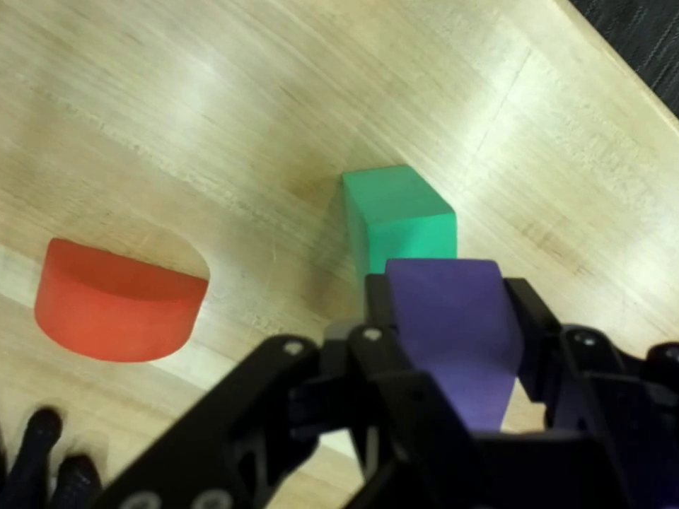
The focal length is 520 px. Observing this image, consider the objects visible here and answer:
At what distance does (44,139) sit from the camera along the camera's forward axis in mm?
249

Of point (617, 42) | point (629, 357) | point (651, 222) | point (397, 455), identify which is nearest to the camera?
point (397, 455)

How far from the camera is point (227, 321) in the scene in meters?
0.302

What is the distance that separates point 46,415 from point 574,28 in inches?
13.97

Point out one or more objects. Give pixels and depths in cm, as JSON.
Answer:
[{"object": "purple block", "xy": [459, 326], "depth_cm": 14.9}, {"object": "red half-disc", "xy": [122, 302], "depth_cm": 24.7}, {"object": "green arch", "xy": [405, 215], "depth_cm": 20.7}, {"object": "tabletop", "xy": [185, 162], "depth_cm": 26.1}]

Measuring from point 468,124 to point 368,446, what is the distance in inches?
8.06

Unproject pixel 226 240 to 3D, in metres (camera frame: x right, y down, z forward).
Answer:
(-0.060, -0.008, 0.280)

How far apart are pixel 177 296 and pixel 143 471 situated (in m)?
0.190

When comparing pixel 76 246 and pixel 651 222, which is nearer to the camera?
pixel 76 246

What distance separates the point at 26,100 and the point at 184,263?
10.4 centimetres

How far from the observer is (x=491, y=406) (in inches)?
6.08

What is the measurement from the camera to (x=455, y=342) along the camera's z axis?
0.475 feet

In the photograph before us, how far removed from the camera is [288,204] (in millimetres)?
277

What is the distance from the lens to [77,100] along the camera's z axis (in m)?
0.244

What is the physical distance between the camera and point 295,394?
0.109 metres

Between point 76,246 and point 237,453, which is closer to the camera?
point 237,453

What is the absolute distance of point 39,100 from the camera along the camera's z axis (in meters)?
0.242

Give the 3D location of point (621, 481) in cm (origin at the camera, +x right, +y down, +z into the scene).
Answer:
(4.0, 3.3, 7.3)
